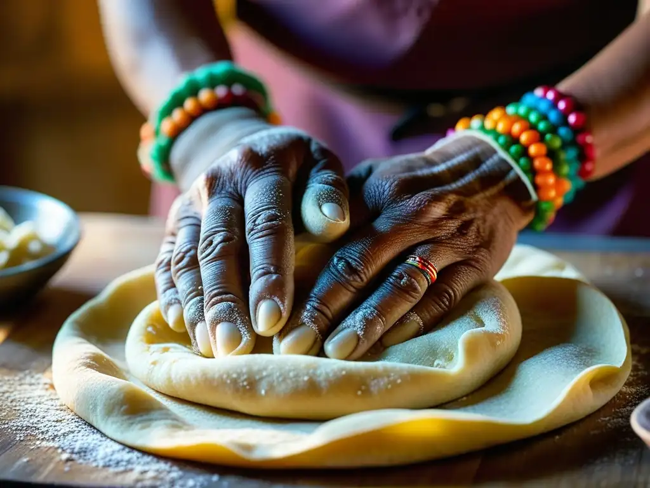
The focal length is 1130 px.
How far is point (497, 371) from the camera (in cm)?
68.8
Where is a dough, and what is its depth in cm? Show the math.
Pixel: (325, 386)
Edges: (60, 394), (630, 359)
Size in the image = sqrt((630 - 60)^2 + (394 - 359)^2) = 571 px
True size ≈ 33.0 cm
Depth = focal length * true size / size in the image = 1130 * 33.0 / 571 = 65.3 cm
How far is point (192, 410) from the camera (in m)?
0.662
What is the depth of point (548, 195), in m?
0.766
